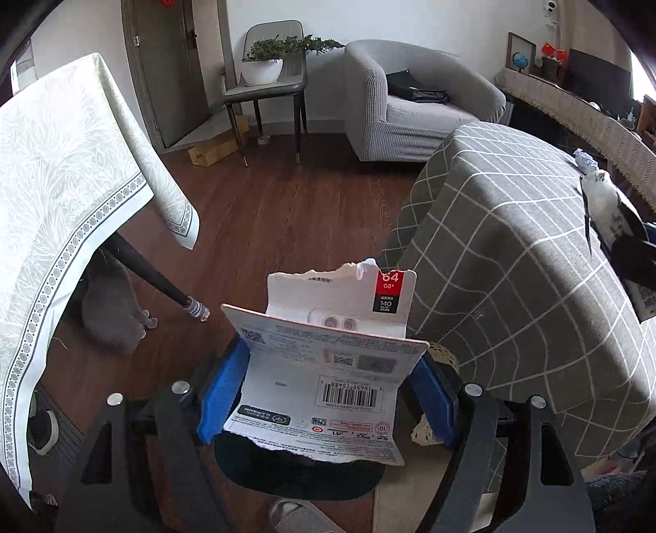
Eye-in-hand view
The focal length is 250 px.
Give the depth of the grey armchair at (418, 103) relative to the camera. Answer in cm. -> Approx. 90.0 centimeters
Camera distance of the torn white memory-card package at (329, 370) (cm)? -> Approx. 10.6 centimeters
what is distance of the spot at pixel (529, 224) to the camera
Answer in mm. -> Approx. 131 millimeters
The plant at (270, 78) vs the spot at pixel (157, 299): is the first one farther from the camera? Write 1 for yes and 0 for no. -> 1
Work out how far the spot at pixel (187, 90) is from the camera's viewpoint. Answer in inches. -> Approx. 65.0 inches
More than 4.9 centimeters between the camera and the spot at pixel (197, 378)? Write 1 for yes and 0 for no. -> 1
